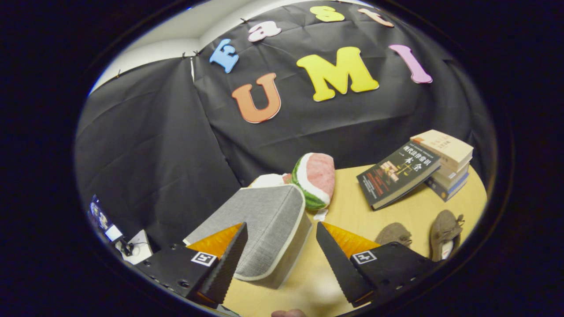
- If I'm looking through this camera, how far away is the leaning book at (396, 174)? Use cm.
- 34.2 cm
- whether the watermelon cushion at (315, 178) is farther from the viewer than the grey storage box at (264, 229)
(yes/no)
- yes
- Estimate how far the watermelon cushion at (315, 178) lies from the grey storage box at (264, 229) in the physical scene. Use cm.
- 26.4 cm
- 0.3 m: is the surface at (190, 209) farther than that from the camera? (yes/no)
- yes
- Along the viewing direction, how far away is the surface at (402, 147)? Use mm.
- 388 mm
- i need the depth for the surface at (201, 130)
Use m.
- 0.880 m
